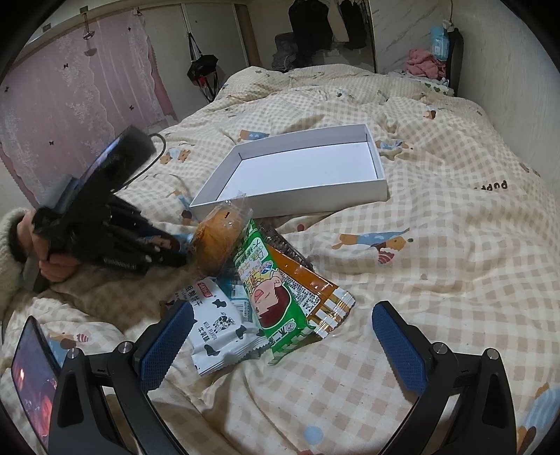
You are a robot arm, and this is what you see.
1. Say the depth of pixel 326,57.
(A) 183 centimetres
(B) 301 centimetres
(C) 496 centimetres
(A)
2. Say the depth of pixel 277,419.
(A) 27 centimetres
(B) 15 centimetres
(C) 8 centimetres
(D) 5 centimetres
(C)
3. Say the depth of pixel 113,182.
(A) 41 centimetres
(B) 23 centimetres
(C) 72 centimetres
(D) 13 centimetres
(D)
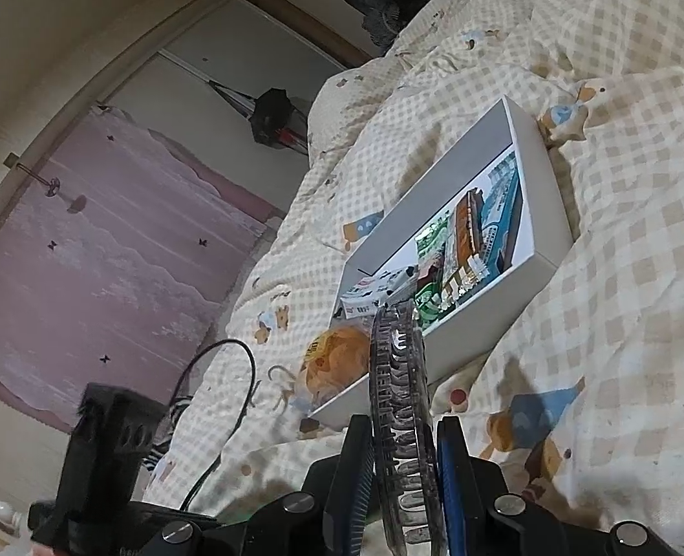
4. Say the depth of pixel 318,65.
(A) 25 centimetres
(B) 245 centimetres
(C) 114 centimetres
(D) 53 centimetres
(B)
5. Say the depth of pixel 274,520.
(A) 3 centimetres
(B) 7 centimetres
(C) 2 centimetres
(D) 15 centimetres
(B)
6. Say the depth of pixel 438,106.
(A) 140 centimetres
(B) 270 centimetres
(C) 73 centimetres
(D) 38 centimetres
(D)
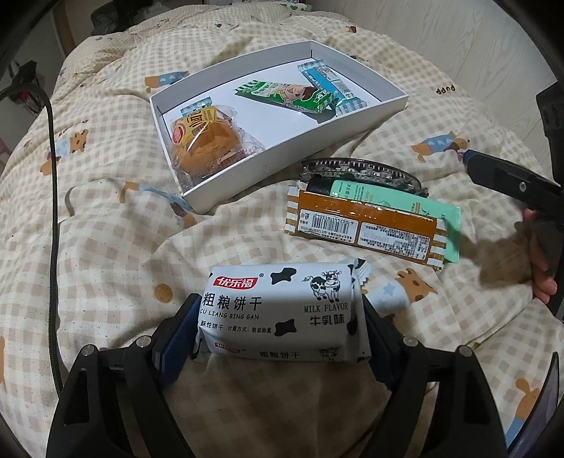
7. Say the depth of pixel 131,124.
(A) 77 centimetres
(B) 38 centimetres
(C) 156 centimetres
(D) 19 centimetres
(D)
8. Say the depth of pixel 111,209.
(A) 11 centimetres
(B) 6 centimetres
(A)
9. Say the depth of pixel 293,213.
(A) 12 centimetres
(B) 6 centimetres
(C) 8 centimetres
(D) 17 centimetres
(D)
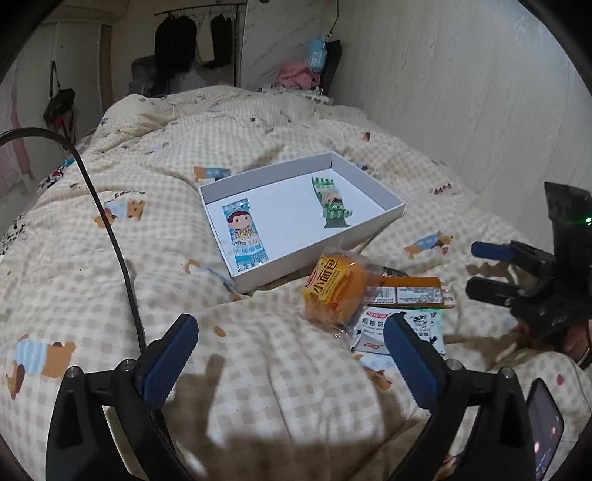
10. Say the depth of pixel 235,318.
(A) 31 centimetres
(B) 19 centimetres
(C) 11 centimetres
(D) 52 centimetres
(B)
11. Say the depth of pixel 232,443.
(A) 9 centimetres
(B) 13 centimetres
(A)
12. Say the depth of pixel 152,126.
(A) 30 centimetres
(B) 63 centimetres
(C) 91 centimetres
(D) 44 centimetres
(B)
